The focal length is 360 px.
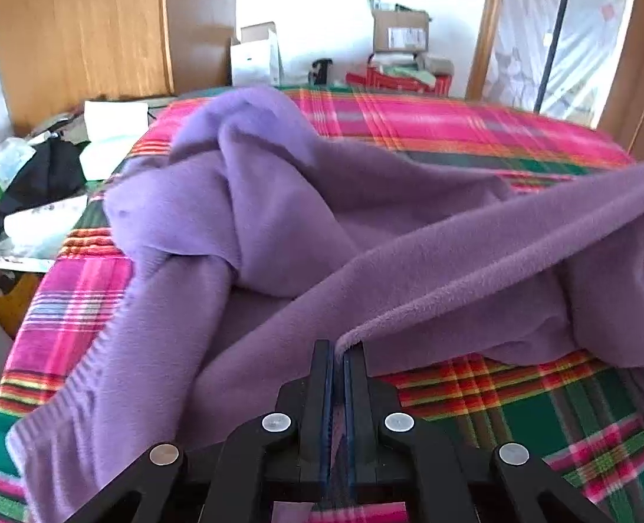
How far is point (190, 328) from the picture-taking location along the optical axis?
152 mm

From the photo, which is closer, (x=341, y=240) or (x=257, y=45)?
(x=341, y=240)

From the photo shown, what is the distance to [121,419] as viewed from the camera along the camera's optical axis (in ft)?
0.394

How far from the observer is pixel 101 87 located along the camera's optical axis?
87.7cm

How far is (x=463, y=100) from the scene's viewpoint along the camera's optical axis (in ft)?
1.650

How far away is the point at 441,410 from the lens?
16.9 cm

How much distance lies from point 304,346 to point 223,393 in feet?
0.135

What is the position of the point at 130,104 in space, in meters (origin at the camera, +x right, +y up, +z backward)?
(-0.304, 0.243, -0.476)

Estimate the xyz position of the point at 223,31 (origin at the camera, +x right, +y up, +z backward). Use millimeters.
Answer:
(-377, 845, -1116)

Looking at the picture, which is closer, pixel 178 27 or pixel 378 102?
pixel 378 102

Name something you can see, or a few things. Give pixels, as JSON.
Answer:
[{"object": "purple fleece", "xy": [404, 228]}]

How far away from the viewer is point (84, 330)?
19.2cm

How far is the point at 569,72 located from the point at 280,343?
196.3cm

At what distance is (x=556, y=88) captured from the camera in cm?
140.0

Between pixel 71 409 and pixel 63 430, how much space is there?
0.013 metres

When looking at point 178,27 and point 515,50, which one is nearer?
point 178,27

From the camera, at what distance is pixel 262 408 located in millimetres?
146

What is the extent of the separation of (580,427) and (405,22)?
4.254 feet
